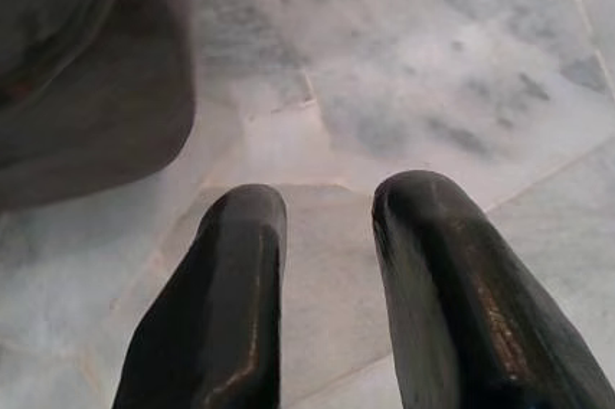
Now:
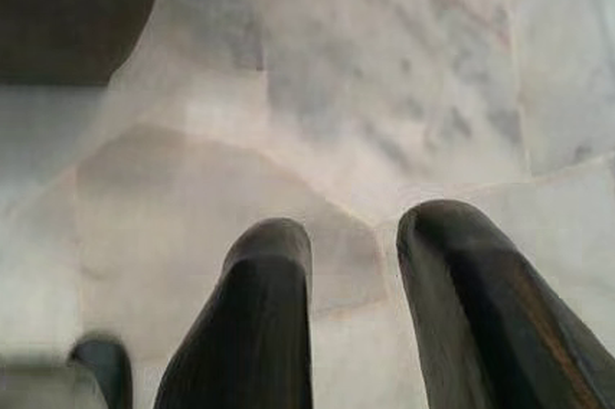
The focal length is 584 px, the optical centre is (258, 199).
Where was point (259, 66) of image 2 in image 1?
[307, 96]
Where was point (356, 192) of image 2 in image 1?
hidden
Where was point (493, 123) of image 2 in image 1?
[570, 77]
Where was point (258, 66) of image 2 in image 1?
[306, 96]
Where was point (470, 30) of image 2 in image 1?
out of view
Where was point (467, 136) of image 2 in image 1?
[544, 100]
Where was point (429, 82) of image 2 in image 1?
[488, 55]
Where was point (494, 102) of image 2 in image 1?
[566, 54]
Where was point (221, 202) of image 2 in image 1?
[305, 244]
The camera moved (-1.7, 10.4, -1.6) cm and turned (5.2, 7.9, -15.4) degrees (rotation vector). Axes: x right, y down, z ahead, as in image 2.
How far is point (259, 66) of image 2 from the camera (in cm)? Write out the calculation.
In image 1: (307, 96)
Lens distortion: small
Without the rotation = (307, 96) rotated by (-5.2, -7.9, 15.4) degrees = (245, 155)
Parallax in y = 155 − 66 = 89 px
Pixels from centre = 155 − 199 = -44 px
Depth = (focal length × move down − pixels from centre × move ahead) ÷ parallax = (584 × 10.4 − (-44) × (-1.6)) ÷ 89 = (6073.6 − 70.4) ÷ 89 = 6003.2 ÷ 89 = 67.5 cm
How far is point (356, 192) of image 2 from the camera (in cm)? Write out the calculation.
In image 1: hidden, so can't triangulate
Depth ≈ 68.6 cm
